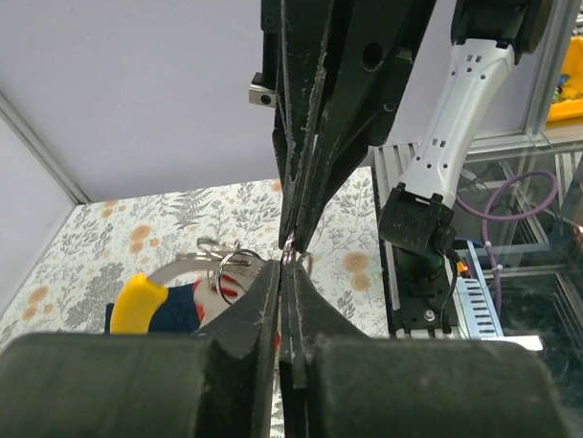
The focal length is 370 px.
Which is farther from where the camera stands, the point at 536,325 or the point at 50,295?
the point at 50,295

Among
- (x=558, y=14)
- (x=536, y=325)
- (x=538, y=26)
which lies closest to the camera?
(x=538, y=26)

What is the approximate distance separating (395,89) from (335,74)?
0.05 meters

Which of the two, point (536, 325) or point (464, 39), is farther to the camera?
point (536, 325)

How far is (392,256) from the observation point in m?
0.57

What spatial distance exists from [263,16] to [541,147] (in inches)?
27.97

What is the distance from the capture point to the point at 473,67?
1.410 feet

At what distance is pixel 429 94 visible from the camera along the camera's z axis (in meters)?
0.69

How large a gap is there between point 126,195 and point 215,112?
1.155 ft

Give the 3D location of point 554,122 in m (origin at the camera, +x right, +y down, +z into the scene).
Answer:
(0.507, -0.186, 0.714)

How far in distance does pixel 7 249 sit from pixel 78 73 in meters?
0.38

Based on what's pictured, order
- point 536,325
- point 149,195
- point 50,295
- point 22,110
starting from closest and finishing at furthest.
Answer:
1. point 536,325
2. point 50,295
3. point 22,110
4. point 149,195

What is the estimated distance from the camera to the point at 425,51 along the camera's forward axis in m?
0.64

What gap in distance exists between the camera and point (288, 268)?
0.427 ft

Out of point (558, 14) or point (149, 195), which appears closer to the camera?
point (558, 14)

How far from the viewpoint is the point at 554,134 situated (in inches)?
27.39

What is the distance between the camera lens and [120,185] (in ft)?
2.98

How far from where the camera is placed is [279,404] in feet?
1.52

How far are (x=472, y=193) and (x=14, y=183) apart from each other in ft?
3.02

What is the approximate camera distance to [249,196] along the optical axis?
0.77m

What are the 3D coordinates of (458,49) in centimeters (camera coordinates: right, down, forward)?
(19.8, -20.1, 44.1)

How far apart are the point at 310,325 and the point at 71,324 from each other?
0.69m

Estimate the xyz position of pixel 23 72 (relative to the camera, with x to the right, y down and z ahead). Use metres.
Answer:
(-0.523, -0.286, 0.715)
